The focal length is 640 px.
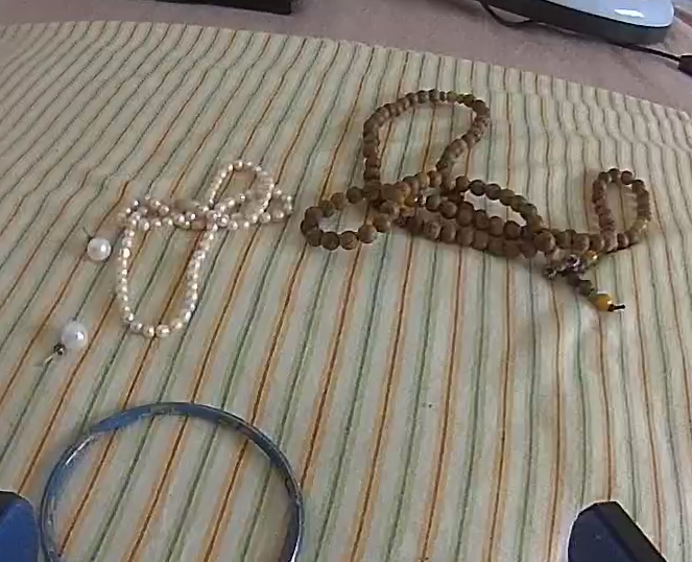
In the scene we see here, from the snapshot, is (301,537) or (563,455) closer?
(301,537)

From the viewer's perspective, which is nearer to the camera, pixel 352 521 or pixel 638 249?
pixel 352 521

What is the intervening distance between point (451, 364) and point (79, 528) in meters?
0.12

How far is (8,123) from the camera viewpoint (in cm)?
26.7

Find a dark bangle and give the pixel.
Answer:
(171,521)

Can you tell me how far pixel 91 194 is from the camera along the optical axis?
0.770 ft

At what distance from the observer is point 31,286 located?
0.20m

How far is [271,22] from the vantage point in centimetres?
36.6

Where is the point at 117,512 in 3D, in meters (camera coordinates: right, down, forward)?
(-0.061, 0.062, 0.156)

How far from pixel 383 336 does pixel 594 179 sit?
0.464ft

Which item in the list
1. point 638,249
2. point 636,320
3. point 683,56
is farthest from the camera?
point 683,56

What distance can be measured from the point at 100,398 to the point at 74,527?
1.61 inches

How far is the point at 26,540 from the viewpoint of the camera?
0.309ft

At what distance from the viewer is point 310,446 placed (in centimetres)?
17.8

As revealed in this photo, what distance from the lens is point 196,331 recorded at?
7.82 inches

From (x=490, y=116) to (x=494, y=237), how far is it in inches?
3.62

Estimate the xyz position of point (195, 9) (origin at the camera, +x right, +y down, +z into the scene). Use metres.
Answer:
(-0.092, -0.172, 0.373)

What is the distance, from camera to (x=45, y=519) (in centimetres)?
14.9
